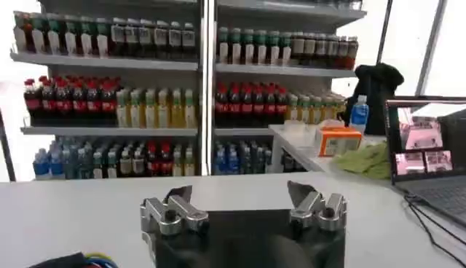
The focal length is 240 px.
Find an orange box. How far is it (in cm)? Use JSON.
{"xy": [337, 139], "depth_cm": 84.6}
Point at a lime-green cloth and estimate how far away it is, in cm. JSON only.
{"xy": [366, 162], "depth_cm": 71.4}
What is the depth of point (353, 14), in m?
1.42
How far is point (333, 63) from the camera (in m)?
1.48
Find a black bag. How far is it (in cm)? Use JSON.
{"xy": [381, 78], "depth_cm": 124.1}
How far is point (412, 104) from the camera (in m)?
0.69
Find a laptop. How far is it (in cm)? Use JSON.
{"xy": [424, 119], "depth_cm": 69.7}
